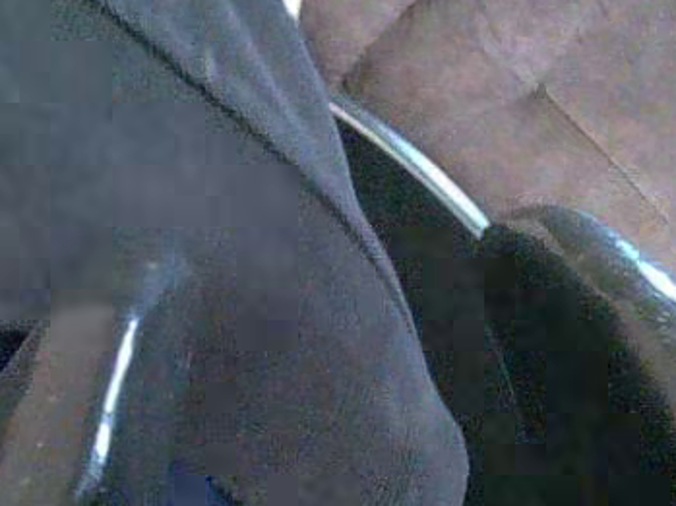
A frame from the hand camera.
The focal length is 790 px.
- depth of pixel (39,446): 6.0 centimeters
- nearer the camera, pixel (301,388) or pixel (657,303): pixel (657,303)
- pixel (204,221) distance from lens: 11.9 centimeters
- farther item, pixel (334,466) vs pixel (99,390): pixel (334,466)
